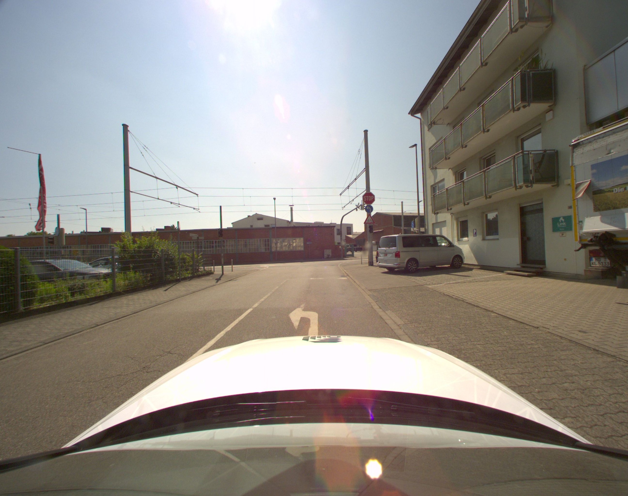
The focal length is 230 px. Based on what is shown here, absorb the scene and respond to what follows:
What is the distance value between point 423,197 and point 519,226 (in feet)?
29.3

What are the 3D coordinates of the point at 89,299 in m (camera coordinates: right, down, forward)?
(-7.00, 1.61, 7.19)

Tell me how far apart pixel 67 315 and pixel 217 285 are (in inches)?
207

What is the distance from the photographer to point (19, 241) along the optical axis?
3731cm

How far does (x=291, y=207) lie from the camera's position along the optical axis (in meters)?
37.1

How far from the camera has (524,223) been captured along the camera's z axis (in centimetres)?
960

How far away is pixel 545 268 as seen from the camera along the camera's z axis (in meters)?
8.65

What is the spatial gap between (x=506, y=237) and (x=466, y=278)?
3.38 metres

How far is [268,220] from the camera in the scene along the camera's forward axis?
51.8m

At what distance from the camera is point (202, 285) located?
1074 cm

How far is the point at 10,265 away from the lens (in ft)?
18.6

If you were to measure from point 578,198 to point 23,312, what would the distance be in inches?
521

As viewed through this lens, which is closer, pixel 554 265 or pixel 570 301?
pixel 570 301

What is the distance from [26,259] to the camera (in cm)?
583

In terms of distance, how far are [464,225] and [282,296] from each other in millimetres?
12309

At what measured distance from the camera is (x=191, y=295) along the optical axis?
28.0 feet

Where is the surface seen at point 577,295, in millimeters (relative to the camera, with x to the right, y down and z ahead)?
(6154, 1137, 5587)

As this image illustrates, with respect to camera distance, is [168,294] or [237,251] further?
[237,251]

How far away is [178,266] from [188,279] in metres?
1.01

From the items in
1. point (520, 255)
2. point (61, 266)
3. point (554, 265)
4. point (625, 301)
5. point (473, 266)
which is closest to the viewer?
point (625, 301)

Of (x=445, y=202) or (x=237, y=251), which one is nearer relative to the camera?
(x=445, y=202)

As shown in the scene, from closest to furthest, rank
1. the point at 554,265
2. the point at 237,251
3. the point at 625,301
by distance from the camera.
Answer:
1. the point at 625,301
2. the point at 554,265
3. the point at 237,251

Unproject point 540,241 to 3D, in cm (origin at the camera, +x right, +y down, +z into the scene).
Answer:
(852, -19, 901)
